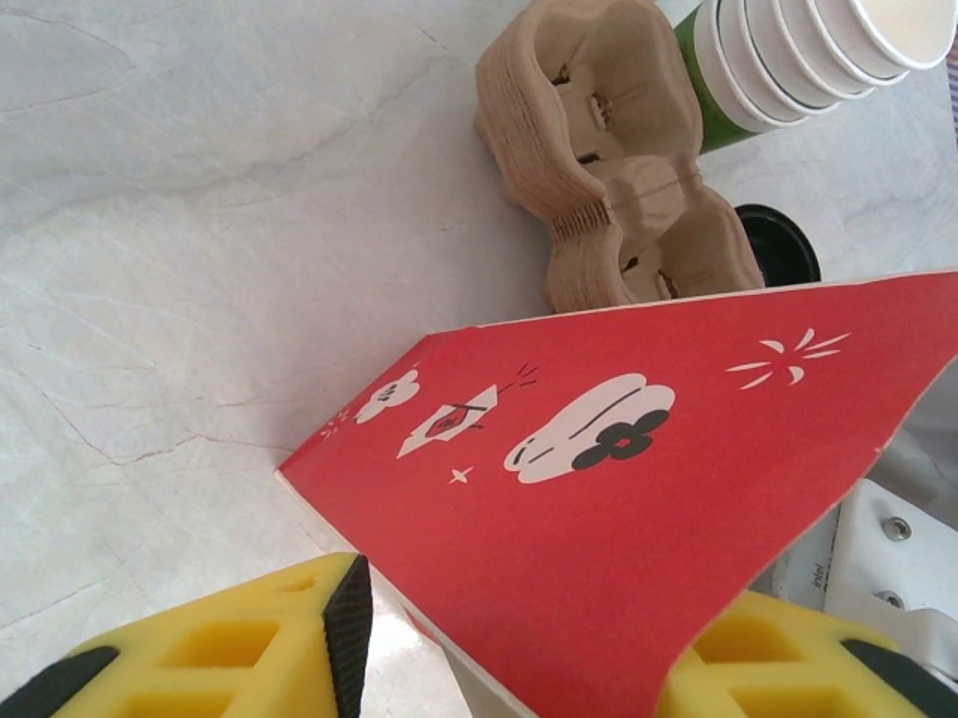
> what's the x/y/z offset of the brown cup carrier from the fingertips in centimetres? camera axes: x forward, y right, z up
(23.9, 6.6, 17.4)
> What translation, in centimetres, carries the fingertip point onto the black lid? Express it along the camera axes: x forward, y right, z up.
(30.1, 21.1, 11.0)
